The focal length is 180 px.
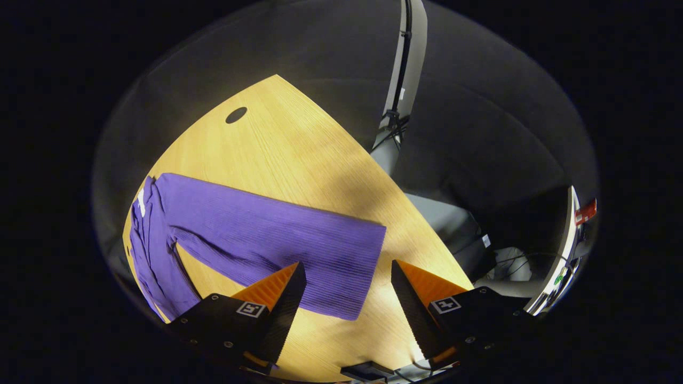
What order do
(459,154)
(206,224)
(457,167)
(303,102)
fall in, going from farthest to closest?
(457,167) > (459,154) > (303,102) > (206,224)

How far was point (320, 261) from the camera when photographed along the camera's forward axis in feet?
0.532

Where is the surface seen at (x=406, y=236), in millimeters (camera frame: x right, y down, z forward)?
(67, 46, 164)

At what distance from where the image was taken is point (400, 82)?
47.0 cm

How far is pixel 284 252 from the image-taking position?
16.9 centimetres

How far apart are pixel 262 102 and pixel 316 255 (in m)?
0.347

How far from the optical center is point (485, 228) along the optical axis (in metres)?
0.639

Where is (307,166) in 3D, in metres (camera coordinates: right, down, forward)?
(-0.044, -0.043, 0.206)

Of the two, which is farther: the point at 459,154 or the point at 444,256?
the point at 459,154

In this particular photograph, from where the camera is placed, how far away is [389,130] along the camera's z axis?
0.818 m

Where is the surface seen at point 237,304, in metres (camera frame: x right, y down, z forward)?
(-0.059, 0.068, 0.063)

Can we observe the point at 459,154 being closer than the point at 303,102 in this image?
No

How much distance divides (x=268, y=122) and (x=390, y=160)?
76.7cm

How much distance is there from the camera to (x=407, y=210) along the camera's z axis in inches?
6.82

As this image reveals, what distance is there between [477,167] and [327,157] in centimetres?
56.2

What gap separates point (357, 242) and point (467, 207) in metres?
0.786

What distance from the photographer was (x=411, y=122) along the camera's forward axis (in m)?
0.543

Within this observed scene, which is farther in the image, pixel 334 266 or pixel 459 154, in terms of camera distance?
pixel 459 154

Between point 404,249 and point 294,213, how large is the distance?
0.125 metres

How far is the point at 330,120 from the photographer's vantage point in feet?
0.768

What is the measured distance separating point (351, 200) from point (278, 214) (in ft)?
0.280

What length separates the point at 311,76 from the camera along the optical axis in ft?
1.242

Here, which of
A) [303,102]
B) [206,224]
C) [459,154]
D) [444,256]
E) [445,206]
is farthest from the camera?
[445,206]
